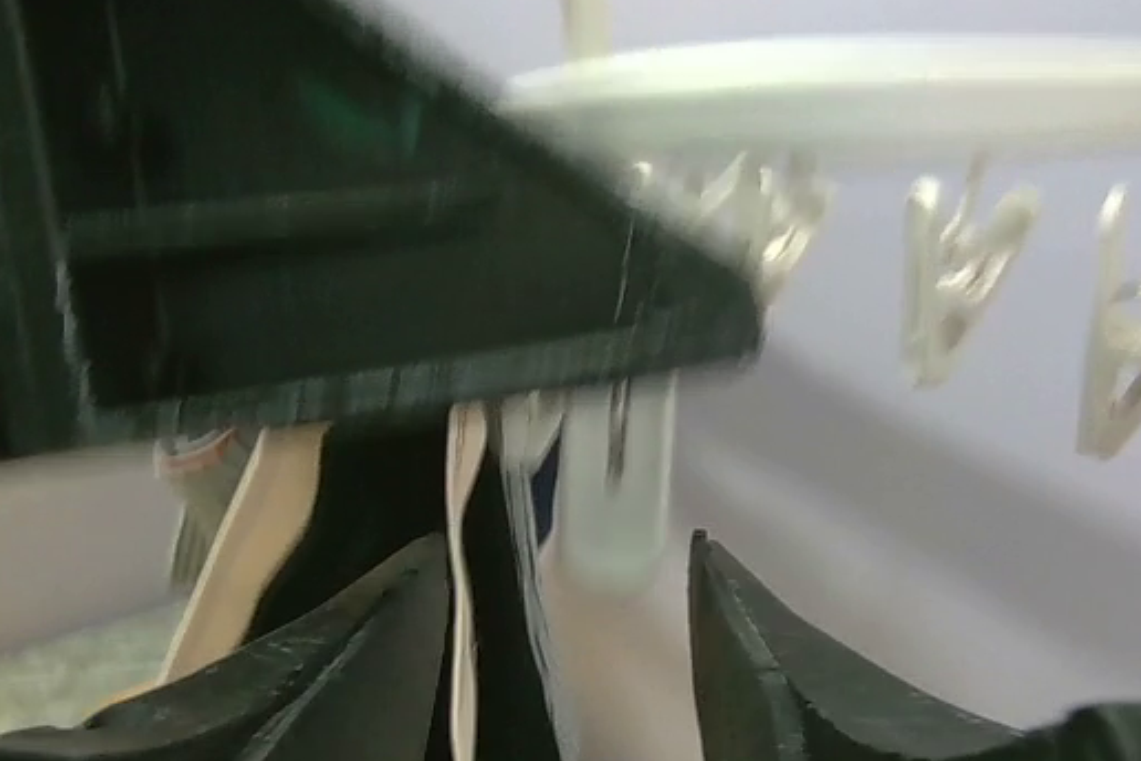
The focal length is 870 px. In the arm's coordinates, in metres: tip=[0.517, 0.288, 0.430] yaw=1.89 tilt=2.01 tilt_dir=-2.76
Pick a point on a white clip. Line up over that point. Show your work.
White clip: pixel (958, 262)
Where the gripper would land: (563, 559)
Error right in the picture ≈ 0.088 m
Error up in the picture ≈ 0.086 m
Picture right, in the arm's axes = (cos(yaw), sin(yaw)) = (cos(1.89), sin(1.89)) = (-0.314, 0.949)
Picture up, in the arm's axes = (-sin(yaw), cos(yaw)) = (-0.949, -0.314)
Move = error right × picture right + error up × picture up = 0.088 × (-0.314, 0.949) + 0.086 × (-0.949, -0.314) = (-0.109, 0.057) m
Goal = tip + move = (0.517, 0.288) + (-0.109, 0.057) = (0.408, 0.345) m
Distance to move = √((-0.109)² + 0.057²) = 0.123 m
Already lined up (within 0.02 m)? 0.123 ≥ 0.02, so no
